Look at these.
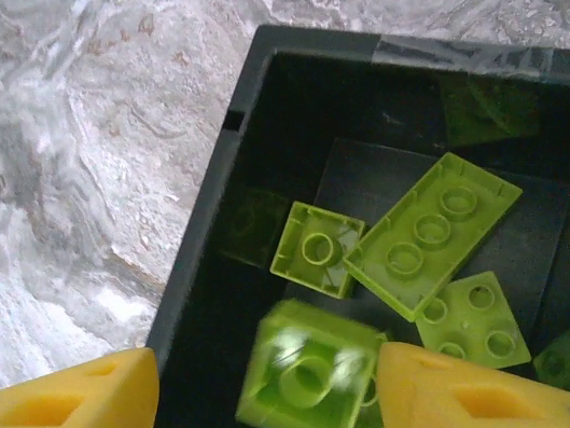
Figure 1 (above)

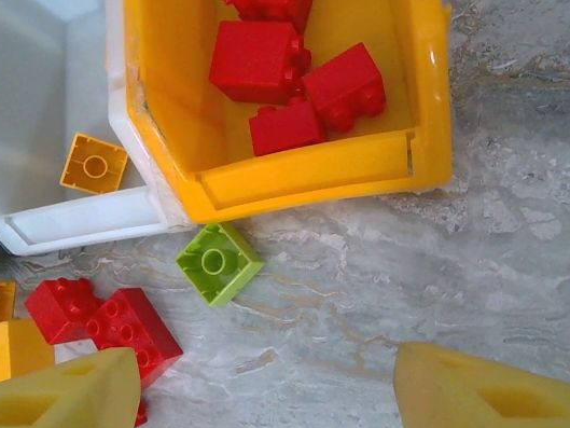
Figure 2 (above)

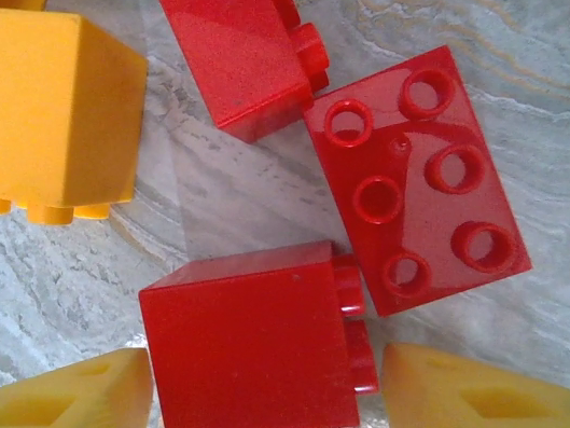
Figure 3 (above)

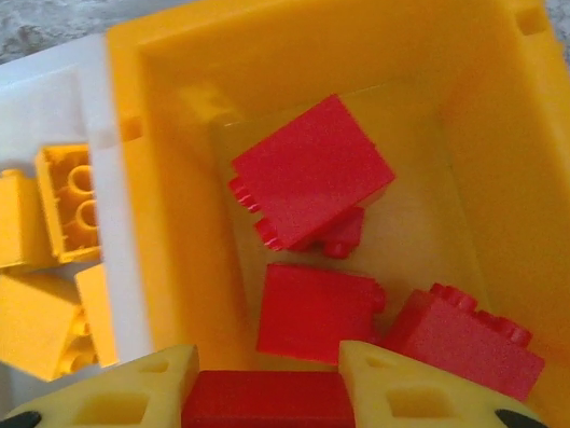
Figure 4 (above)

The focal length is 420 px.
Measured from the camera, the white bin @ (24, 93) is 131 mm away.
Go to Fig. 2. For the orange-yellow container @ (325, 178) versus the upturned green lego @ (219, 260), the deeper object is the upturned green lego.
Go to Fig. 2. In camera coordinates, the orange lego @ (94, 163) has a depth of 242 mm.
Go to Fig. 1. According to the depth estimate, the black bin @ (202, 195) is 134 mm from the camera.
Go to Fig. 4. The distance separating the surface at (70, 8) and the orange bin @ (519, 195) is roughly 233 mm.
